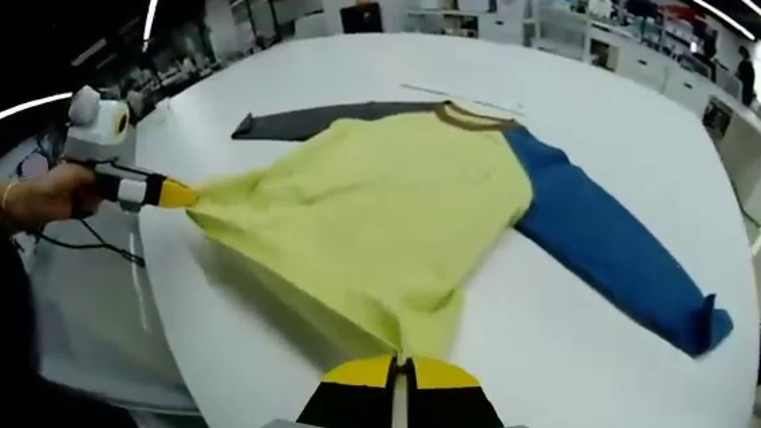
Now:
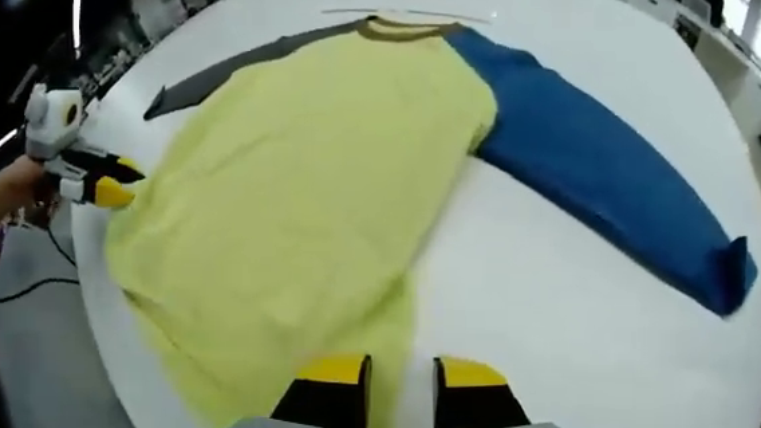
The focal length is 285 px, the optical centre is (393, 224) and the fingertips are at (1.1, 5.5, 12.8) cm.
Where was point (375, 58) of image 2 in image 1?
[446, 140]
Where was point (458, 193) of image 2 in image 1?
[496, 254]
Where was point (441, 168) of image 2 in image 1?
[485, 234]
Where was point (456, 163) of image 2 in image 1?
[497, 232]
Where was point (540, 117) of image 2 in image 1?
[563, 204]
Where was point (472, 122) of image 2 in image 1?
[512, 204]
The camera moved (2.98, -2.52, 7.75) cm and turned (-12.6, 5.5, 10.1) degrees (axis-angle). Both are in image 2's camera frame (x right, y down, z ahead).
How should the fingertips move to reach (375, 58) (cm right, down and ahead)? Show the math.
Same point in image 1: (446, 140)
Lens distortion: too large to triangulate
Depth ≈ 25.6 cm
Right of the camera ≈ -1.9 cm
Down from the camera ≈ -17.0 cm
Offset = (right, down, depth) - fingertips = (-1.9, -17.0, 25.6) - (1.1, 5.5, 12.8) = (-3.0, -22.5, 12.8) cm
If I closed now, would that point be between the fingertips? no
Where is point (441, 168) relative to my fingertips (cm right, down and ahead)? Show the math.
Same point in image 1: (485, 234)
Lens distortion: too large to triangulate
Depth ≈ 17.6 cm
Right of the camera = (x - centre x) · depth / focal length = (441 - 393) · 17.6 / 285 = 3.0 cm
Down from the camera = (y - centre y) · depth / focal length = (168 - 224) · 17.6 / 285 = -3.5 cm
Offset = (right, down, depth) - fingertips = (3.0, -3.5, 17.6) - (1.1, 5.5, 12.8) = (1.9, -9.0, 4.8) cm
If I closed now, would that point be between the fingertips? no
